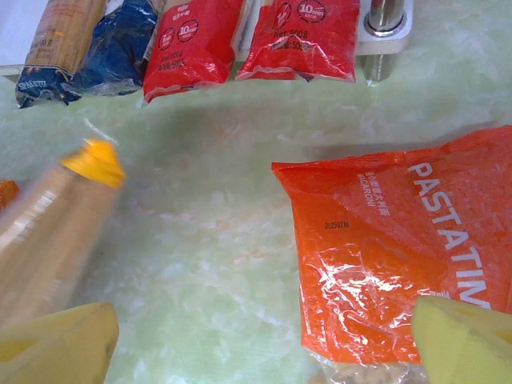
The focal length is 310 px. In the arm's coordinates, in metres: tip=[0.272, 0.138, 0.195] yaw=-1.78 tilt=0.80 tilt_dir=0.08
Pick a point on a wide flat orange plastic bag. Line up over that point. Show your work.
Wide flat orange plastic bag: at (385, 240)
Where the gripper would land: (319, 303)
Offset right in the image ≈ 0.047 m
Offset up in the image ≈ 0.039 m
Image right, in the arm's axes = (cos(yaw), sin(yaw)) = (cos(-1.78), sin(-1.78)) = (-0.208, -0.978)
Image up, in the arm's axes = (-sin(yaw), cos(yaw)) = (0.978, -0.208)
Move = offset right × image right + offset up × image up = 0.047 × (-0.208, -0.978) + 0.039 × (0.978, -0.208) = (0.028, -0.054) m
New position = tip + move = (0.272, 0.138) + (0.028, -0.054) = (0.300, 0.084) m
Distance to move = √(0.028² + (-0.054)²) = 0.061 m
Lined up before the move (within 0.02 m)? 0.061 ≥ 0.02, so no
